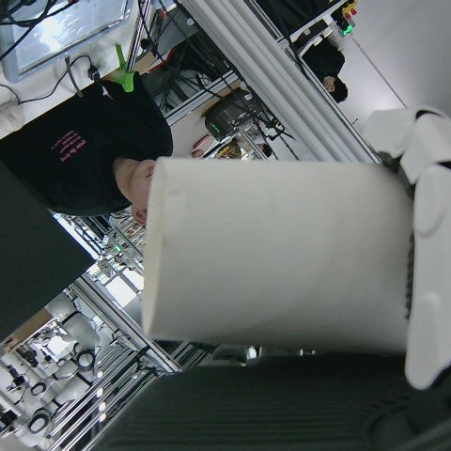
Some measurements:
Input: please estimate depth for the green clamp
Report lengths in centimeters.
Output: It's 107.2 cm away.
